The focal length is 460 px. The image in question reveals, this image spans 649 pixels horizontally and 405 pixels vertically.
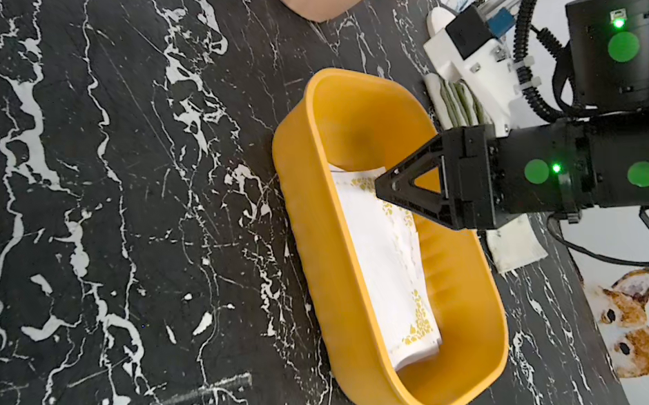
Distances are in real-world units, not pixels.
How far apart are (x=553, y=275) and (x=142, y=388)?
22.03 inches

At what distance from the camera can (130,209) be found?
0.910 feet

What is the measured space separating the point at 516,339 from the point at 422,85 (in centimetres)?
30.3

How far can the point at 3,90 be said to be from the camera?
0.845ft

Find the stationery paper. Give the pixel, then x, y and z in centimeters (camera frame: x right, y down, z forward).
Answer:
(386,265), at (5.0, 4.6, 36.9)

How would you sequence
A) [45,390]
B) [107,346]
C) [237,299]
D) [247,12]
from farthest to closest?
1. [247,12]
2. [237,299]
3. [107,346]
4. [45,390]

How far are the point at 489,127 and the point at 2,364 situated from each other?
27.6cm

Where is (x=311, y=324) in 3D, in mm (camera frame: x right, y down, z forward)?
(-8, 80, 334)

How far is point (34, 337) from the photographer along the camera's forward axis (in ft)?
0.746

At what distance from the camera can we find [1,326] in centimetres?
22.2

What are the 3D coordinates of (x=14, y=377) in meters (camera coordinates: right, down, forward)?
(-0.134, 0.071, 0.218)

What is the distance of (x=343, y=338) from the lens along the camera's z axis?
30.8 centimetres

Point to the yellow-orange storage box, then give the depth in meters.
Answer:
(358, 366), 0.299 meters

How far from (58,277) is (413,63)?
1.526ft

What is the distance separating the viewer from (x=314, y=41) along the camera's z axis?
456mm

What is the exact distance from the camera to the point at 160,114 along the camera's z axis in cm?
31.5

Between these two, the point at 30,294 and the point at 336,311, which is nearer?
the point at 30,294

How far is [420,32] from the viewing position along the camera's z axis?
0.632 meters

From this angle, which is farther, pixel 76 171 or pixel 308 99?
pixel 308 99
